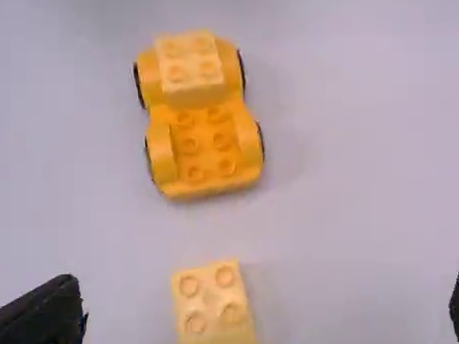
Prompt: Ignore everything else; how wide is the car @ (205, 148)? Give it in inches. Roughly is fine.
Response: About 2 inches.

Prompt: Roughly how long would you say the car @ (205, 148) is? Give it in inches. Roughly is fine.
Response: Looks like 3 inches.

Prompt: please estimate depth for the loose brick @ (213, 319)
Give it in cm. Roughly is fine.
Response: 17 centimetres or so.

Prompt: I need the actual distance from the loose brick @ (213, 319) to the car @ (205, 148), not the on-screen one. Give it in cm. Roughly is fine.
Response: Approximately 8 centimetres.

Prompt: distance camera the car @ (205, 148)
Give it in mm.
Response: Close to 199 millimetres.

